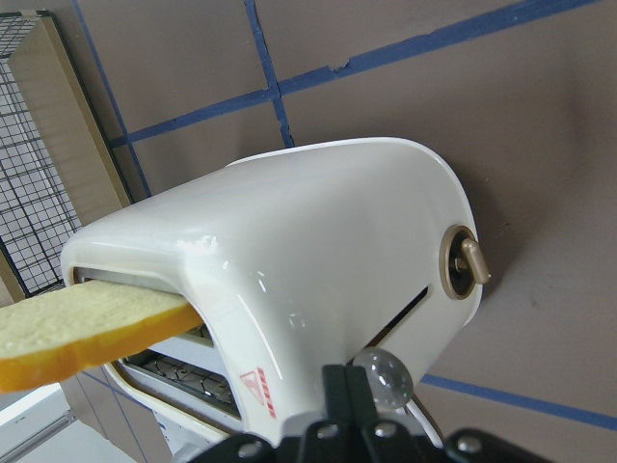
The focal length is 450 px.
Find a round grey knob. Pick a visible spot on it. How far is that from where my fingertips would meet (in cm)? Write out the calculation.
Where the fingertips would meet: at (344, 396), depth: about 16.0 cm
Round grey knob: at (388, 376), depth: about 15.9 cm
Ahead = object depth - fingertip depth = 15.9 - 16.0 = -0.1 cm
Right of the fingertips: about 1.6 cm
Down from the fingertips: about -0.7 cm
Total distance = sqrt(ahead^2 + right^2 + down^2) = sqrt((-0.1)^2 + 1.6^2 + (-0.7)^2) = 1.7 cm
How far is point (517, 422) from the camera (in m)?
0.310
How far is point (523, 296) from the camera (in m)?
0.270
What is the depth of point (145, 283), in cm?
22.5
